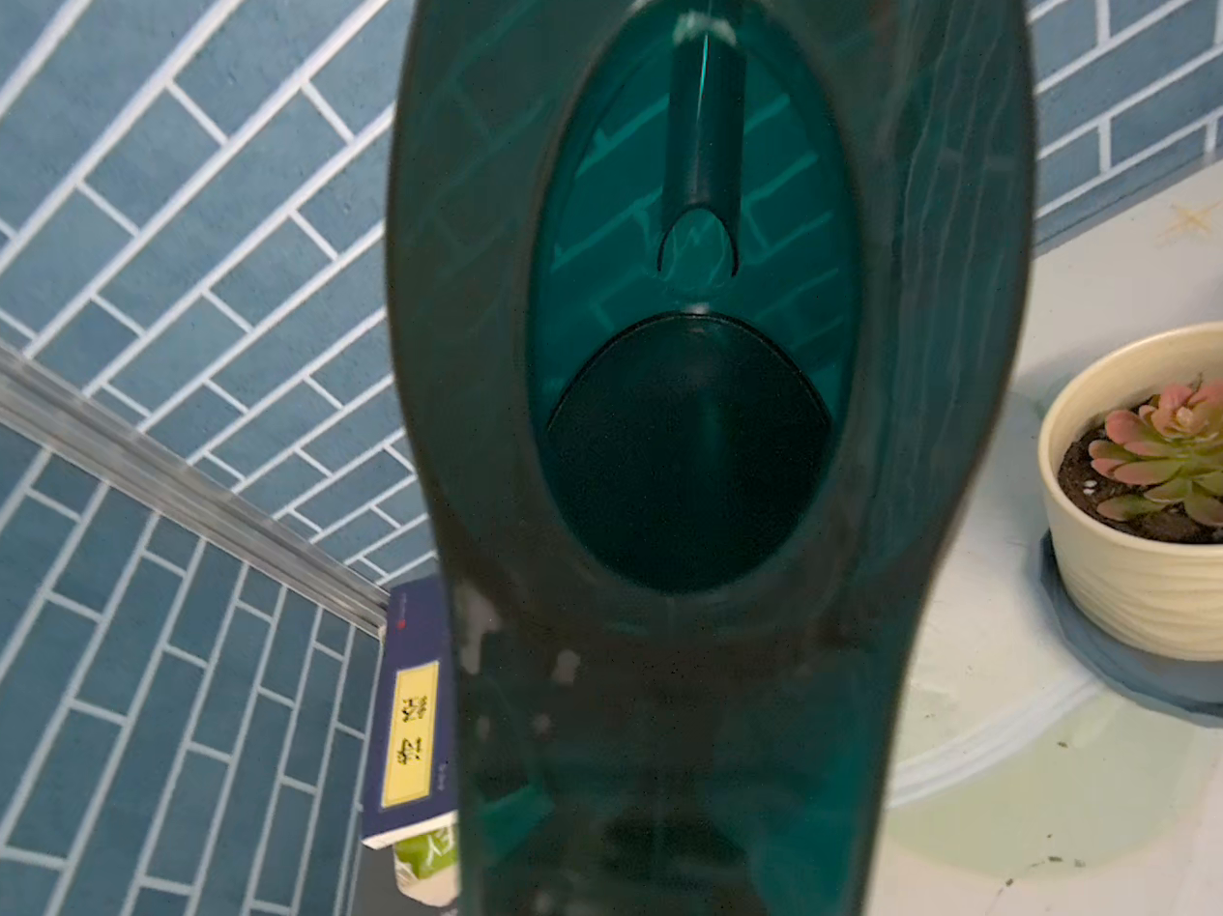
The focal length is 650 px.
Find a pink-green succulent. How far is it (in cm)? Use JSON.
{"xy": [1176, 444], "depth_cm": 25.6}
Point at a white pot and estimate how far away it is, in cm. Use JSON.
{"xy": [1195, 601], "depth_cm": 25.1}
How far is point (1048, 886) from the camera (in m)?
0.282
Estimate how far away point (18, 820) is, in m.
0.398
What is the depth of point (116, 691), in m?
0.473
